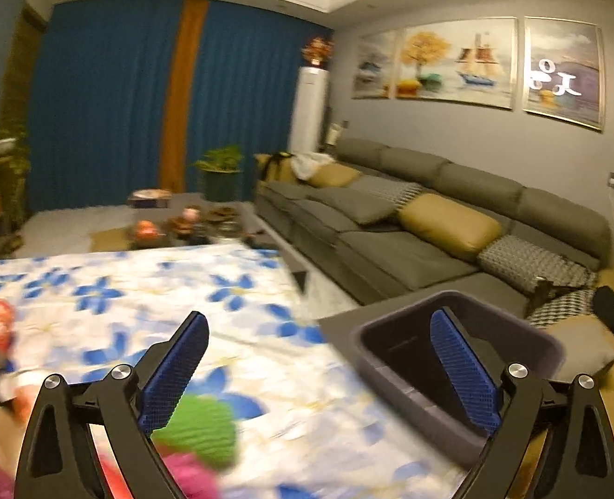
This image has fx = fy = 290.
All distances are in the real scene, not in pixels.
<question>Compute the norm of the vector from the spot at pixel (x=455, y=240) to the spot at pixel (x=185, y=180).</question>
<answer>270.7 cm</answer>
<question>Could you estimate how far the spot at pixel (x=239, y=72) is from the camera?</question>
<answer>264.4 cm</answer>
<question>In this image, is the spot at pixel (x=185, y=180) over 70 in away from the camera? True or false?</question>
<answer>True</answer>
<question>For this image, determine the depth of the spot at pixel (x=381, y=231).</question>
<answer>170.1 cm</answer>
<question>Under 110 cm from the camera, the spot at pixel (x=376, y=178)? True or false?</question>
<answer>False</answer>
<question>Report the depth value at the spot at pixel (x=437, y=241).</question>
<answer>149.8 cm</answer>
